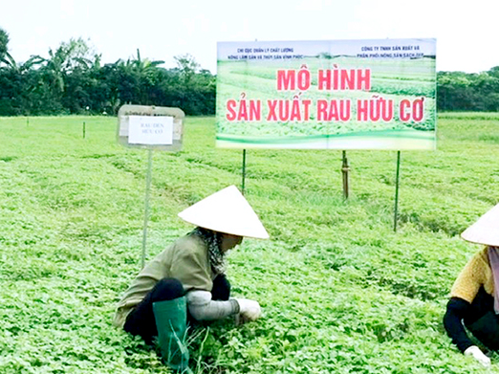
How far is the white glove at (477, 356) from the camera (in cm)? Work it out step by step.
Opposite edges: (465, 349), (490, 364)
True size ≈ 20.5 cm
Size in the image = sqrt((490 - 465)^2 + (364 - 349)^2) = 29 px
Focal length ≈ 820 px
Depth = focal length * true size / size in the image = 820 * 20.5 / 29 = 579.7 cm
